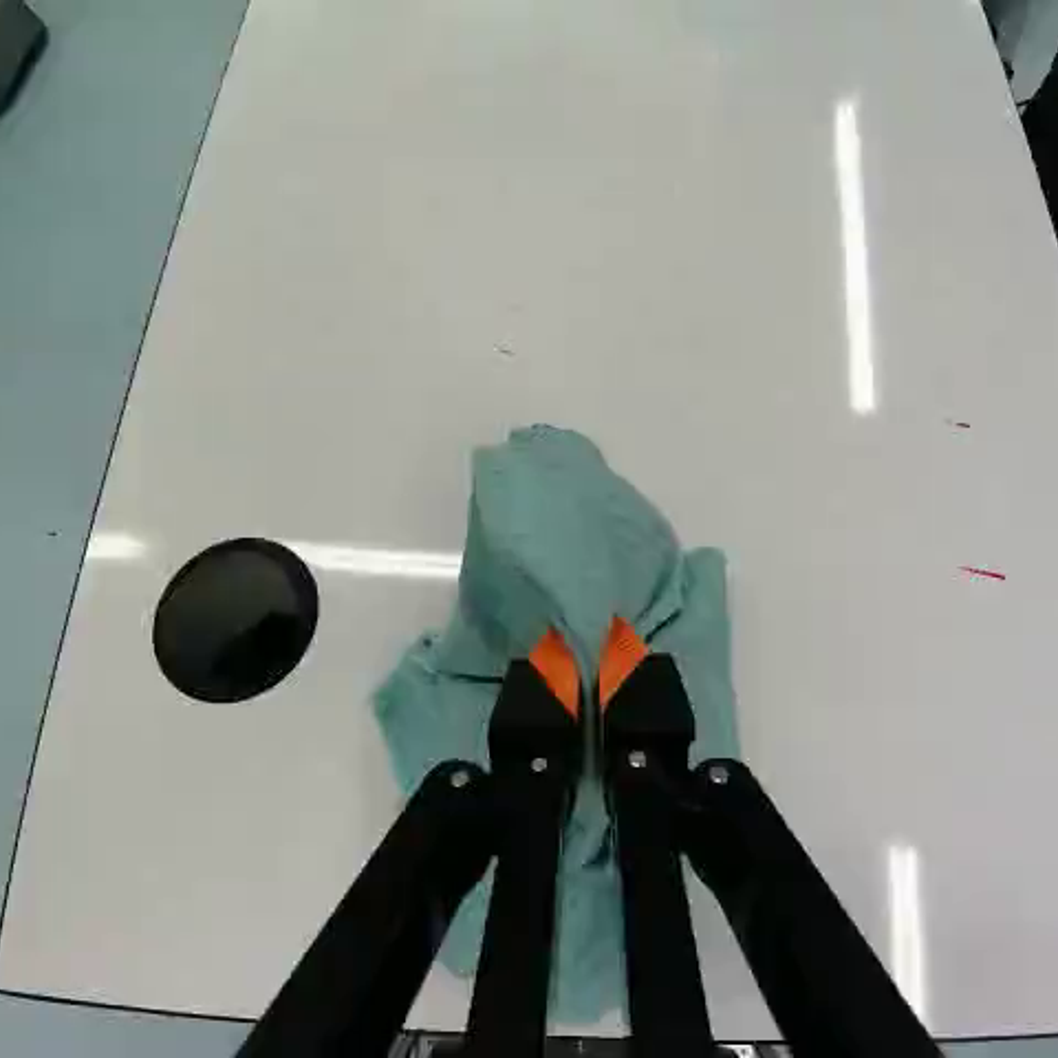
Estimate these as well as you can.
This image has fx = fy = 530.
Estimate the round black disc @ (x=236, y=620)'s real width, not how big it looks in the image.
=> 0.089 metres
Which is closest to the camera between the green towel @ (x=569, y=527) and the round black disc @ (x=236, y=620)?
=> The green towel, I think.
